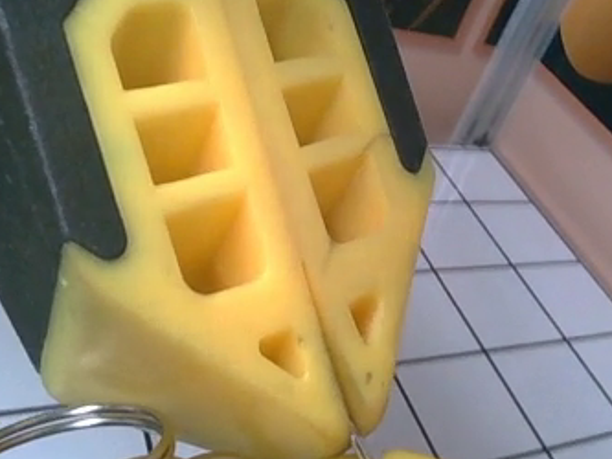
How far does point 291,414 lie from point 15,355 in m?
0.455

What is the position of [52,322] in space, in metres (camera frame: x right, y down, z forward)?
(-0.029, 0.011, 0.085)

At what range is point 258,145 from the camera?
8.6 cm

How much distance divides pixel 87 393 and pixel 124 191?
3.0cm

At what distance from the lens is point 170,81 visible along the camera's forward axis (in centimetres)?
9.0

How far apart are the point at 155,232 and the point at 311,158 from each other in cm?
2.2

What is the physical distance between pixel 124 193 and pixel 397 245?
0.036 m

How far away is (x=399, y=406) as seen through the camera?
55.4 centimetres

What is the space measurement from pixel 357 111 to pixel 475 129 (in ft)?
2.978

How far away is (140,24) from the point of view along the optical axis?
8.4cm

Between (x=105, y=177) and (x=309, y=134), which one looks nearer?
(x=105, y=177)

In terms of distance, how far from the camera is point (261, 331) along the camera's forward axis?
0.082 meters

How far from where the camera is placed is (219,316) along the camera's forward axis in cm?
8.0

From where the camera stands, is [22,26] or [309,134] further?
[309,134]

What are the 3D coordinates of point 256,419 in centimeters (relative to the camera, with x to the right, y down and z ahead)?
(-0.6, 2.2, 8.5)

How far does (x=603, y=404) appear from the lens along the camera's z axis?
0.622 meters

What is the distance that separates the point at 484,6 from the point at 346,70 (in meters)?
0.823

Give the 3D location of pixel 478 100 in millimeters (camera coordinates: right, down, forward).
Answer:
(227, -170, 941)

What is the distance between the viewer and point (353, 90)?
0.315 ft

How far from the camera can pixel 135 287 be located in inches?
2.99
